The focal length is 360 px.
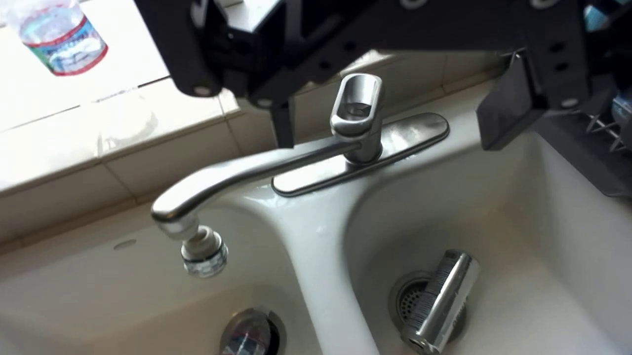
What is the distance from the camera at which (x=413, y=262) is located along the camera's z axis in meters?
0.442

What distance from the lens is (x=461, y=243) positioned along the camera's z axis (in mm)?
448

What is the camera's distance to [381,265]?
44.1 cm
